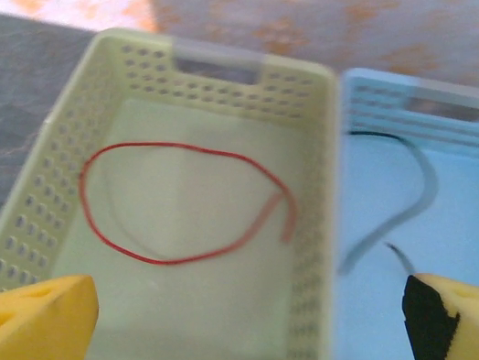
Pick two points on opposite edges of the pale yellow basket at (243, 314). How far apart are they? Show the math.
Actual size ≈ 21.1 cm
Opposite edges: (8, 200), (332, 212)
Size in pixels = √((332 - 8)² + (212 - 200)²) = 324 px
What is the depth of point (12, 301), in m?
0.076
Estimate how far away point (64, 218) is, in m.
0.286
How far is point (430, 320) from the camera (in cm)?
8.0
